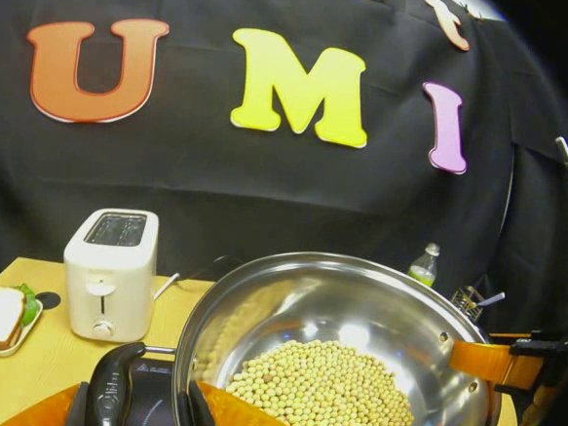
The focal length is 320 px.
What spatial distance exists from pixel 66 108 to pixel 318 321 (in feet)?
2.019

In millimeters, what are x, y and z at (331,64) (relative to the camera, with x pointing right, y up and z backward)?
(154, 390, -669)

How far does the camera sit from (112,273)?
31.9 centimetres

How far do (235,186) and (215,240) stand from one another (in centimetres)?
14.3

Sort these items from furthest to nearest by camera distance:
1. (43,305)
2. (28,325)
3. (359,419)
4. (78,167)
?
1. (78,167)
2. (43,305)
3. (28,325)
4. (359,419)

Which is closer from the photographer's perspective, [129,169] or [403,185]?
[129,169]

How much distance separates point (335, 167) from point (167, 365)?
61.1 centimetres

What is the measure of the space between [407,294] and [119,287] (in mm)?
322

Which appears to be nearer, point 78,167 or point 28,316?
point 28,316

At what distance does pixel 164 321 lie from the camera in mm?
436

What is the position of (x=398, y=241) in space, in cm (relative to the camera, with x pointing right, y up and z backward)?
(32.6, -7.2, -82.0)

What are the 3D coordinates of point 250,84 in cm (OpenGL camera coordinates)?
(-4.4, 31.6, -63.2)

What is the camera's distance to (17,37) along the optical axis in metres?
0.385

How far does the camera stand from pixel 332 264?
249 millimetres

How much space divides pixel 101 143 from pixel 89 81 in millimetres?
160

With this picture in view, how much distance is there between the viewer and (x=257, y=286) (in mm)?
210

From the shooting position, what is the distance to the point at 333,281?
248 mm

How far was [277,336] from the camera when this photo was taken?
0.722 ft

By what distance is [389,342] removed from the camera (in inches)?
9.71

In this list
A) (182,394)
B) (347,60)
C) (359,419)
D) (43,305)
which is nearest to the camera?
(182,394)

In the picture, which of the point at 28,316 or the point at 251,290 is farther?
the point at 28,316

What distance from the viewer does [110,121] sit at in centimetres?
53.7

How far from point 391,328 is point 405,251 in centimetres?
62.1
